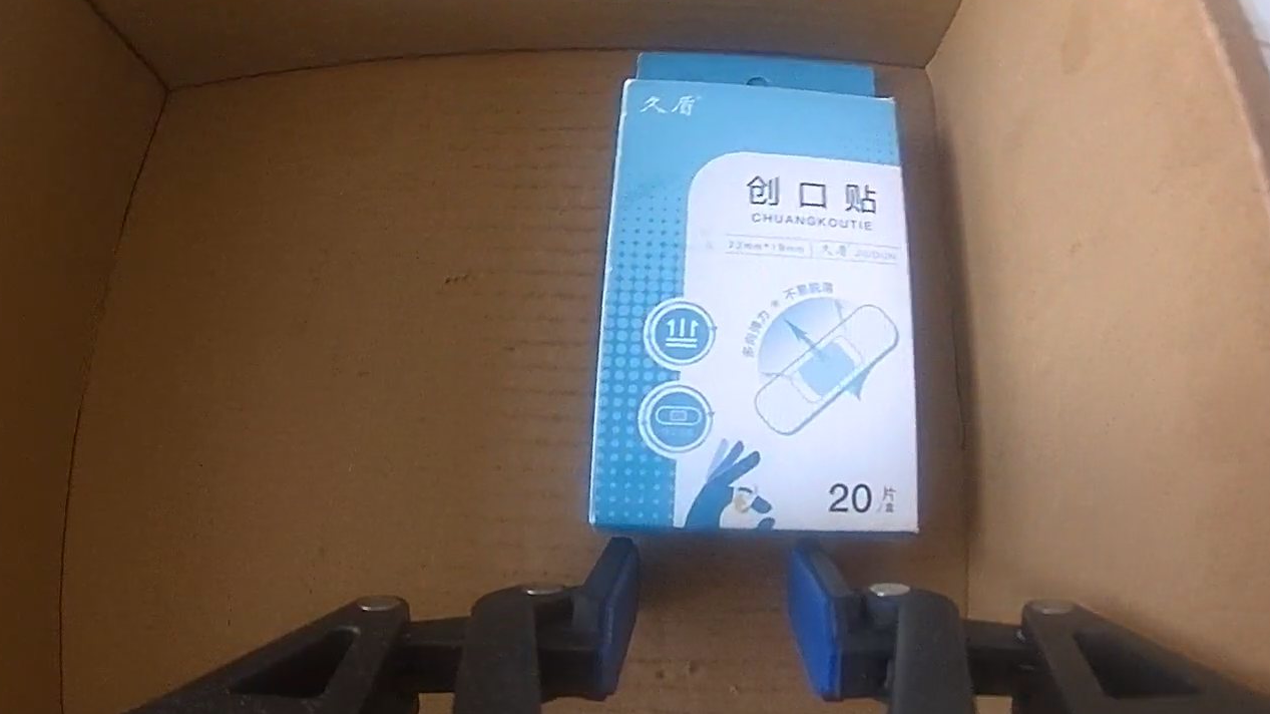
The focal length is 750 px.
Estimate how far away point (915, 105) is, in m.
0.201
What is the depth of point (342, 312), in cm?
18.2
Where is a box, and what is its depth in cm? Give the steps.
Position in the image: (755, 360)
Opposite edges: (604, 291), (910, 296)
Span in pixels = sqrt((910 - 604)^2 + (296 - 291)^2) = 306 px
Actual span ≈ 6.1 cm
Depth = focal length * actual span / span in pixels = 750 * 6.1 / 306 = 15.0 cm
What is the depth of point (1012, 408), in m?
0.155
